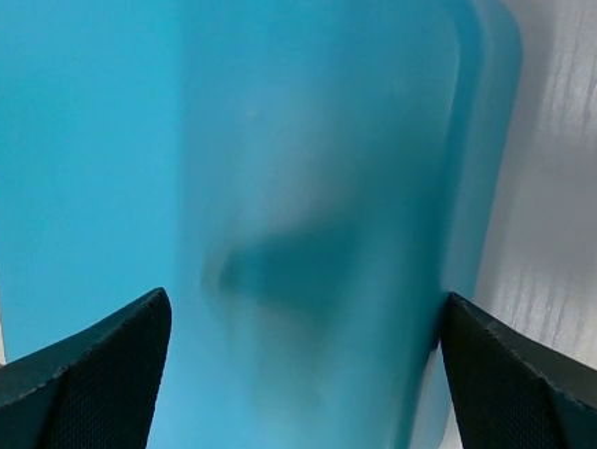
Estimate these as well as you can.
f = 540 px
Query: How far is pixel (283, 212) from me, looking through this camera? Reply in plain English.
Result: Close to 13.8 cm.
Query: Between pixel (44, 316) and pixel (243, 342), what's closest to the camera? Reply in plain English.
Result: Closer: pixel (243, 342)
Query: Which lies at the greater depth: pixel (131, 262) or pixel (14, 264)? Reply in plain English.
Result: Pixel (14, 264) sits farther back.
Query: What's the length of the vector from pixel (283, 212) to pixel (131, 262)? Reply in plain English.
Result: I get 6.2 cm.
Query: Compute the depth of pixel (88, 418) in camera coordinates. Reply in plain English.
Result: Its depth is about 9.6 cm.
Query: What is the distance between pixel (243, 342) and pixel (88, 190), measured point to point? Reply in plain English.
Result: Close to 7.1 cm.
Query: Let me know whether pixel (88, 190) is farther from the camera than 10 cm. Write 1 for yes and 0 for no.
Result: 1
